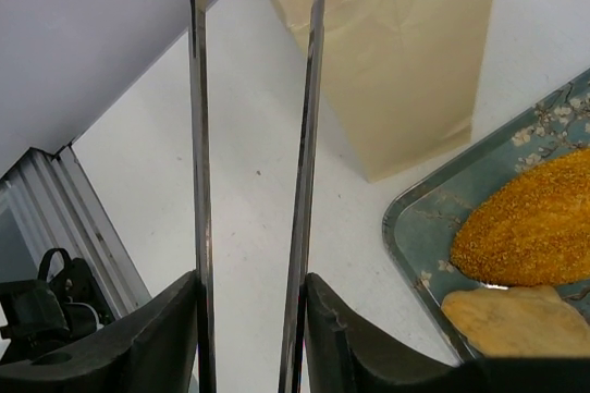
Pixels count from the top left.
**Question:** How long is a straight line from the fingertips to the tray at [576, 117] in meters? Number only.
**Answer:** 0.408

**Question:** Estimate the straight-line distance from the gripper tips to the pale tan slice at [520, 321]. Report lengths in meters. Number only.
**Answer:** 0.288

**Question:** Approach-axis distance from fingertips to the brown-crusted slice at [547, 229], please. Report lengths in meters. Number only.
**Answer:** 0.139

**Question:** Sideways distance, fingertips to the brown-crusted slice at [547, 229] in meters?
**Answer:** 0.229 to the right

